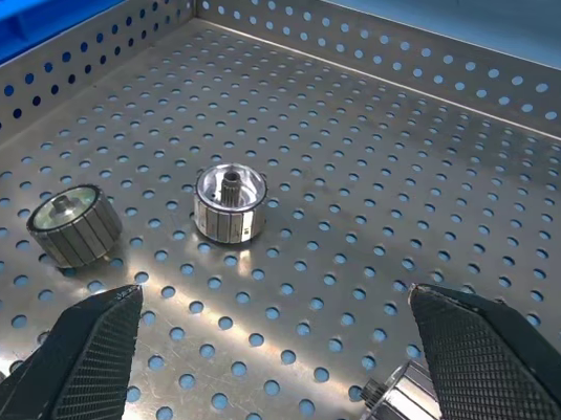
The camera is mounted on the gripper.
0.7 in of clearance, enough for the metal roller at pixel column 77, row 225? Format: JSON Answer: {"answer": false}
